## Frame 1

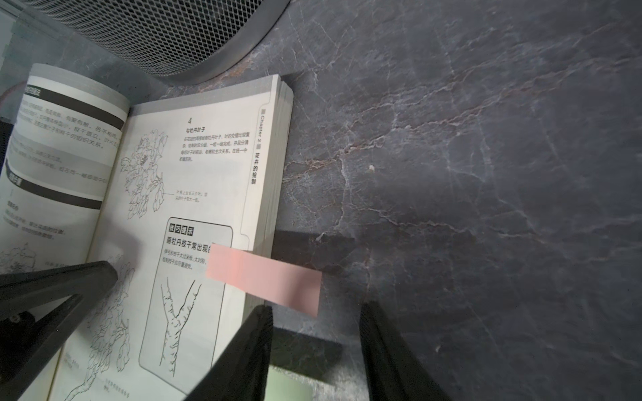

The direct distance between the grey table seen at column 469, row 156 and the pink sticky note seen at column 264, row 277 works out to 0.116 m.
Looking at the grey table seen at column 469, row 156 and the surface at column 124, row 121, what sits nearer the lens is the grey table seen at column 469, row 156.
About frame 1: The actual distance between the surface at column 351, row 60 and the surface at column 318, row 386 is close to 0.178 m.
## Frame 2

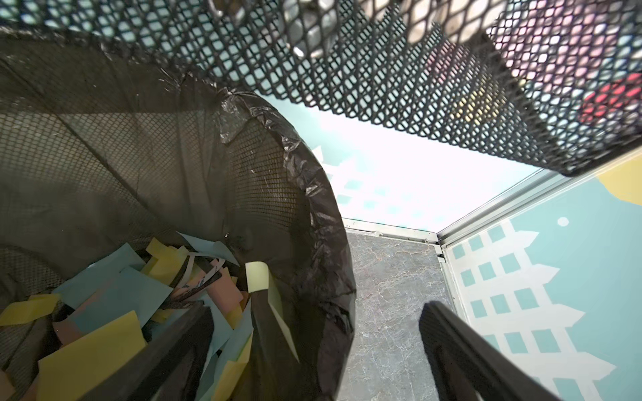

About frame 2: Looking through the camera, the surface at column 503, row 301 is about 0.429 m away.
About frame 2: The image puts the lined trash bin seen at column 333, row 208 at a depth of 0.122 m.
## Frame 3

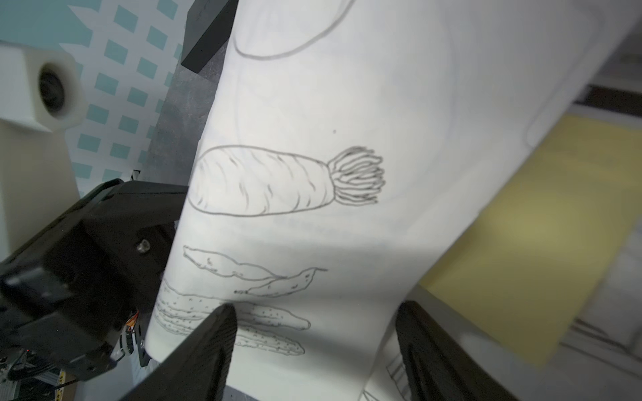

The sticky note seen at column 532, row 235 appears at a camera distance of 0.080 m.
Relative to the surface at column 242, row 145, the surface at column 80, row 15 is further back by 0.310 m.
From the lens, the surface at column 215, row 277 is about 0.086 m away.
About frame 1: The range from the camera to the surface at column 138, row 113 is 0.202 m.
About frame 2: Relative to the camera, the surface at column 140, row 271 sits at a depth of 0.299 m.
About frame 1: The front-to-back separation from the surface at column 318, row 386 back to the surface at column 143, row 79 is 0.119 m.
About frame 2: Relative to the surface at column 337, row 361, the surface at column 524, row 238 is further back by 0.330 m.
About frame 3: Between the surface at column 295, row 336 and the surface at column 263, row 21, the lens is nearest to the surface at column 263, row 21.
